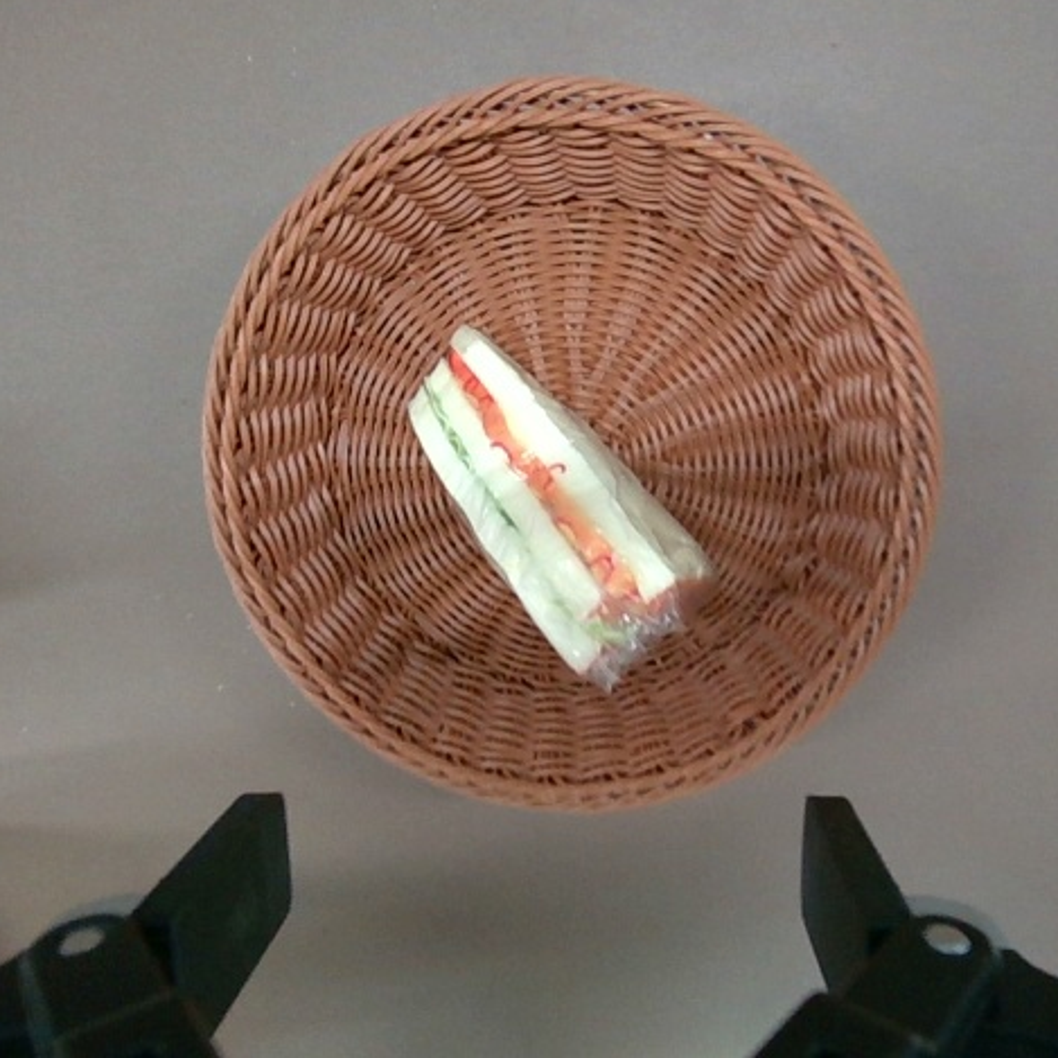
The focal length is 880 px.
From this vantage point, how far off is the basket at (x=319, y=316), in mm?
I'd say 355 mm.
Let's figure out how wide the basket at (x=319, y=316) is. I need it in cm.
Approximately 28.8 cm.
